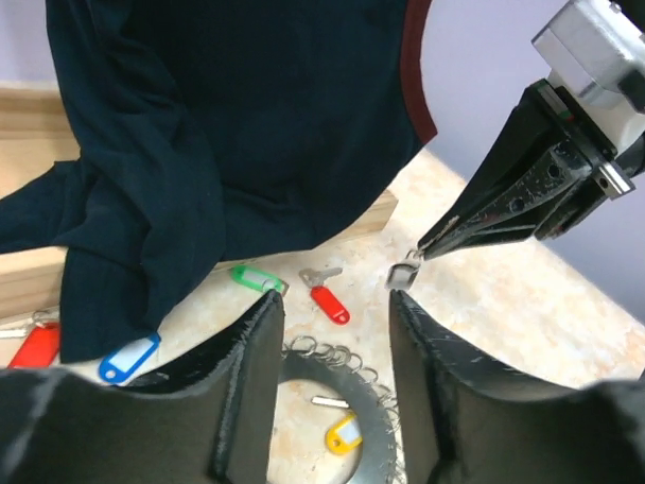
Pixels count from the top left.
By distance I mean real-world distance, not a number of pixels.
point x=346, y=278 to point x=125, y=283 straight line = 0.221 metres
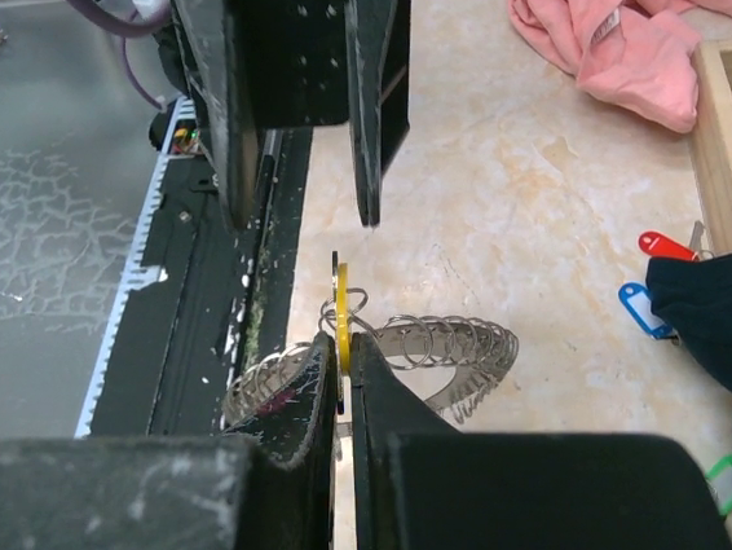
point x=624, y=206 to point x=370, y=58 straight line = 0.372 metres
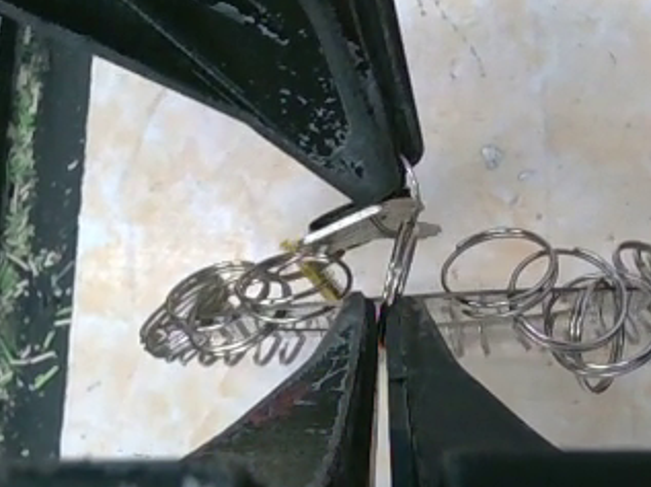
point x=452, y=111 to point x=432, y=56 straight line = 0.024 metres
